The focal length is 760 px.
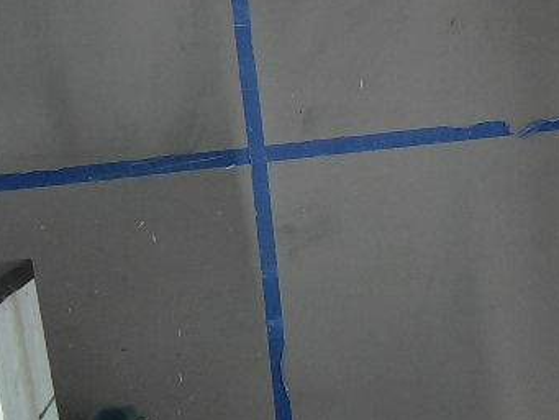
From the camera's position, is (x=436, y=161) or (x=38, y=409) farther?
(x=436, y=161)

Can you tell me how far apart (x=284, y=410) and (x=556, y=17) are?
292mm

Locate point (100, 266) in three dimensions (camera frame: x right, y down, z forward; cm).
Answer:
(-10.6, 3.3, 46.3)

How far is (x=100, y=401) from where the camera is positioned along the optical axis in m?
0.479

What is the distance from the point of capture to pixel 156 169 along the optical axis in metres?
0.454

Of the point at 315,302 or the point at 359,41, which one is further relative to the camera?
the point at 315,302

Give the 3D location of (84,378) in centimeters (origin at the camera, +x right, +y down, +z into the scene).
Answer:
(-11.8, 10.1, 47.6)

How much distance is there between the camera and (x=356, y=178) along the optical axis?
45.9cm

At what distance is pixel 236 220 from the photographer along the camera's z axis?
1.513 ft

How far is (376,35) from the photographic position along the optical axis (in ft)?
1.453

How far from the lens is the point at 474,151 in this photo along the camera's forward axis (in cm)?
45.8

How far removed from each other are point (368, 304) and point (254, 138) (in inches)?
4.86

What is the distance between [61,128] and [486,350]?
292 millimetres

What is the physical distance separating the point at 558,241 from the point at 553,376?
87mm

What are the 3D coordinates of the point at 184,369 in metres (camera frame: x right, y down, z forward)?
(-0.058, 0.097, 0.477)

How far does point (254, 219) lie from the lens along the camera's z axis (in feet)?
1.513

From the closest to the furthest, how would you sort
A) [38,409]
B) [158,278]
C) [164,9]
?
[38,409] → [164,9] → [158,278]

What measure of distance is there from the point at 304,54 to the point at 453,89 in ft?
0.303

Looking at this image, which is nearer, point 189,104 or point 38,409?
point 38,409

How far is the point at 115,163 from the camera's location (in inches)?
17.80

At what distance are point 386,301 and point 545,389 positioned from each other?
11.9cm

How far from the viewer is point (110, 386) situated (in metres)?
0.478

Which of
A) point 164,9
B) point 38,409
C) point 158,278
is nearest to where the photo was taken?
point 38,409
